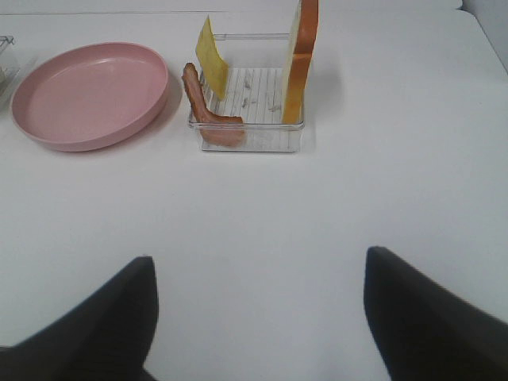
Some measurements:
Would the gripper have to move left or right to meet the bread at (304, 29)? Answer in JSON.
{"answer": "right"}
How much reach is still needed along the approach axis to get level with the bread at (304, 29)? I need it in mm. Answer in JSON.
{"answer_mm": 341}
